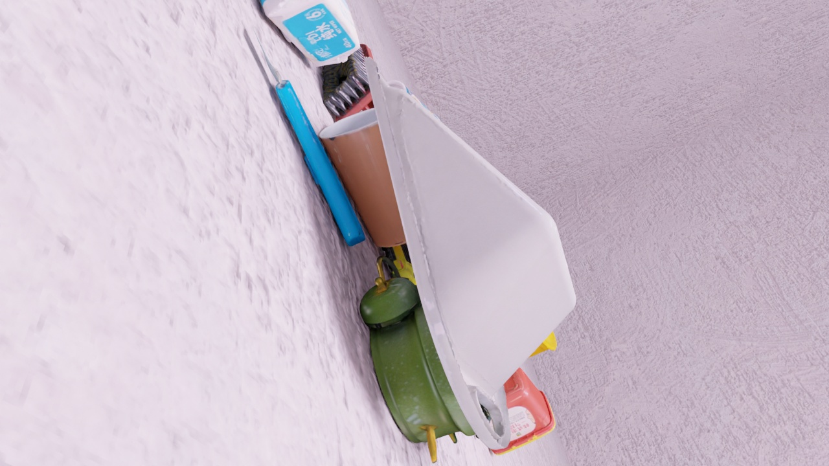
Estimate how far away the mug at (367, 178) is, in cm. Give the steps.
Edges: (347, 116), (378, 247)
Physical size parallel to the image plane ≈ 12.9 cm
Apparent size = √((378 - 347)² + (247 - 116)²) = 135 px
Focal length ≈ 590 px
Distance from the camera = focal length × physical size / apparent size = 590 × 12.9 / 135 = 56.4 cm
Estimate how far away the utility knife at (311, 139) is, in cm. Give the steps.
Edges: (252, 31), (358, 243)
Physical size parallel to the image plane ≈ 18.8 cm
Apparent size = √((358 - 252)² + (243 - 31)²) = 237 px
Distance from the camera = focal length × physical size / apparent size = 590 × 18.8 / 237 = 46.8 cm
